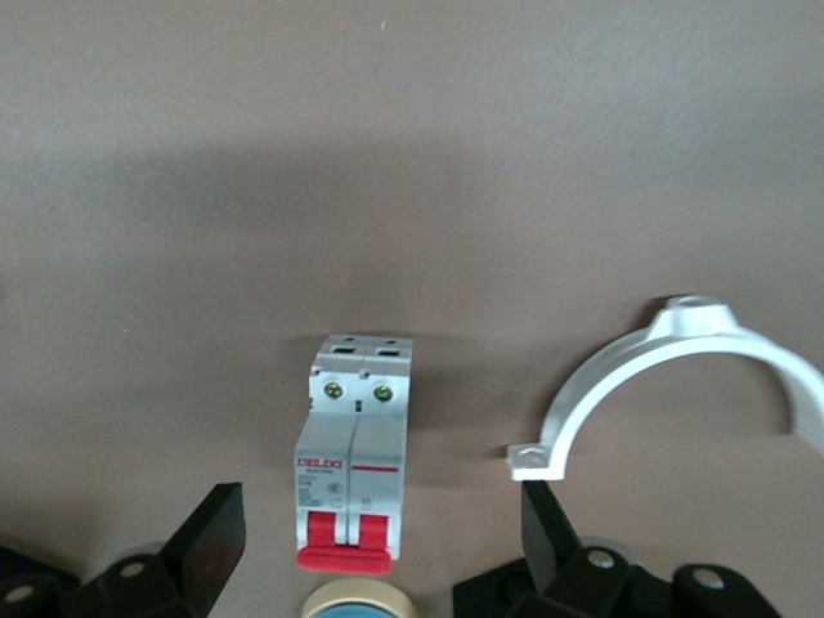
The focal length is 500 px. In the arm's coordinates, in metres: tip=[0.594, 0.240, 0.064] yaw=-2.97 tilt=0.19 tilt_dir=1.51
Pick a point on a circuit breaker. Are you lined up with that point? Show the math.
Circuit breaker: pixel (354, 452)
Where the gripper would land: (382, 489)
Offset right in the image: about -0.010 m
Offset up in the image: about 0.012 m
Image right, in the arm's axes = (cos(yaw), sin(yaw)) = (cos(-2.97), sin(-2.97)) = (-0.985, -0.171)
Image up, in the arm's axes = (-sin(yaw), cos(yaw)) = (0.171, -0.985)
Move = offset right * image right + offset up * image up = -0.010 * (-0.985, -0.171) + 0.012 * (0.171, -0.985) = (0.012, -0.010) m
Goal = tip + move = (0.594, 0.240) + (0.012, -0.010) = (0.606, 0.230) m
Length of the move = sqrt(0.012^2 + (-0.010)^2) = 0.016 m
Lined up (within 0.02 m)? 0.016 < 0.02, so yes
